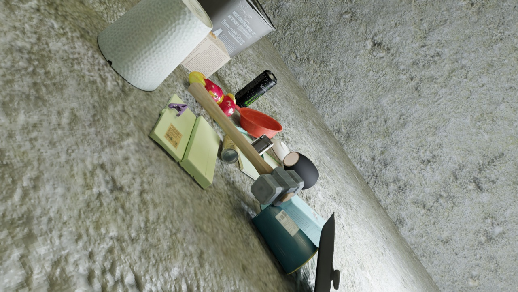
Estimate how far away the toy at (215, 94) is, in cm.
87.1
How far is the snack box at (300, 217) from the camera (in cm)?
81.9
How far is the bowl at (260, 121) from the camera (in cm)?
101.7
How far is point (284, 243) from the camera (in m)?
0.670
